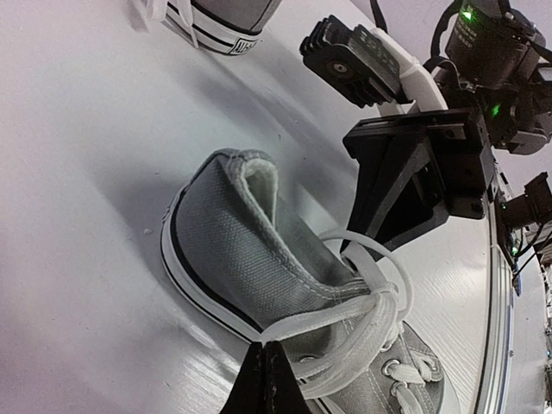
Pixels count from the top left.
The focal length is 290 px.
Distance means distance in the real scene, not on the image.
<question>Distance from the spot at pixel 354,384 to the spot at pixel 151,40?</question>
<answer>24.8 centimetres</answer>
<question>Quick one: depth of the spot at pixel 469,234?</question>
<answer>35.6 centimetres</answer>
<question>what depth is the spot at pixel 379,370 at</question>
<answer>12.2 centimetres</answer>
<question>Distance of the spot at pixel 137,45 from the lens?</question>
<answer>17.2 centimetres</answer>
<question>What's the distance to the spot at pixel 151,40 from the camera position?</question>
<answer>18.1 centimetres</answer>
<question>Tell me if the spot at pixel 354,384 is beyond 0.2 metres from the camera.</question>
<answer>No</answer>
